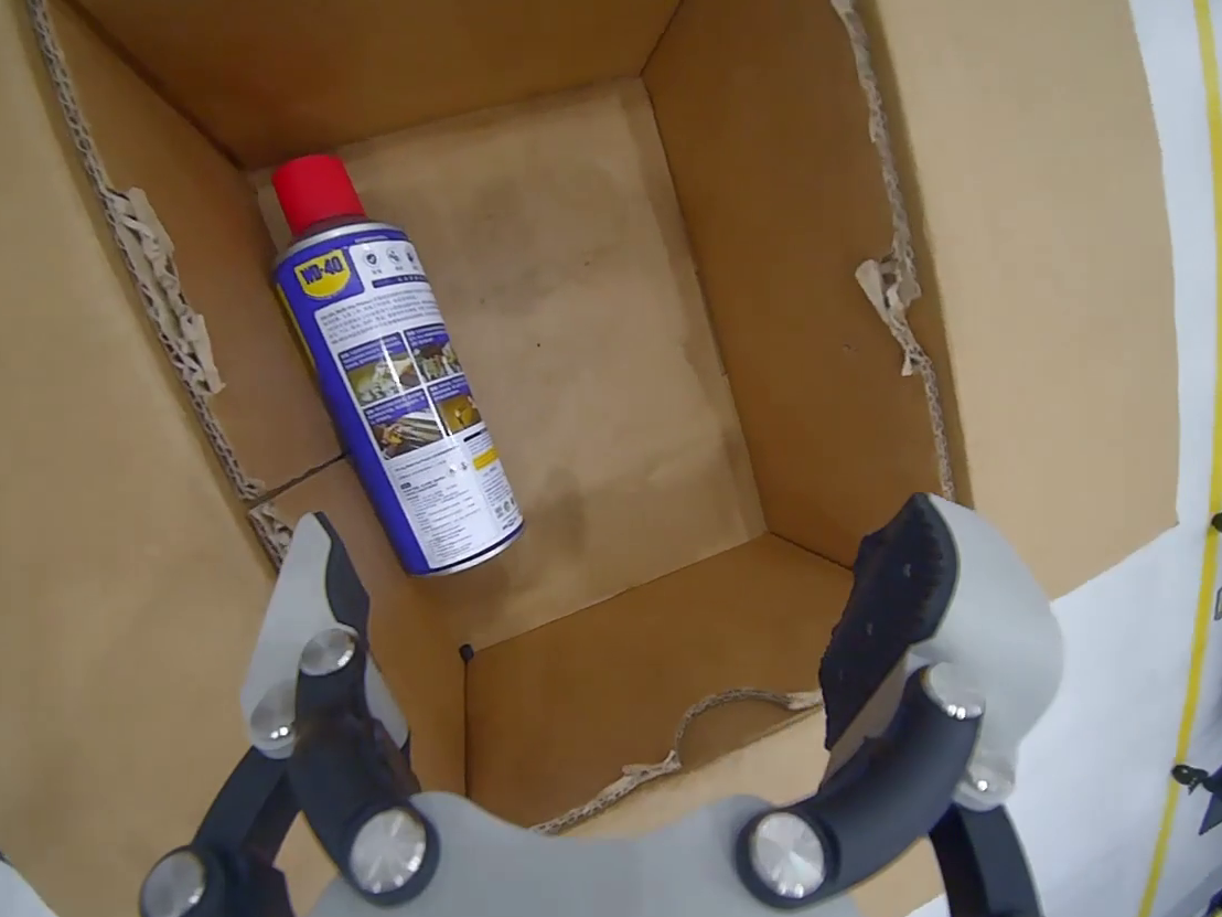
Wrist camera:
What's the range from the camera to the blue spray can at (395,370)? 8.9 in
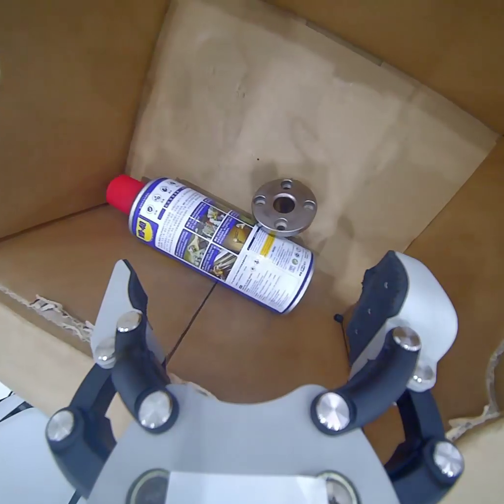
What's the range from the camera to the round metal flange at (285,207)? 8.0 in
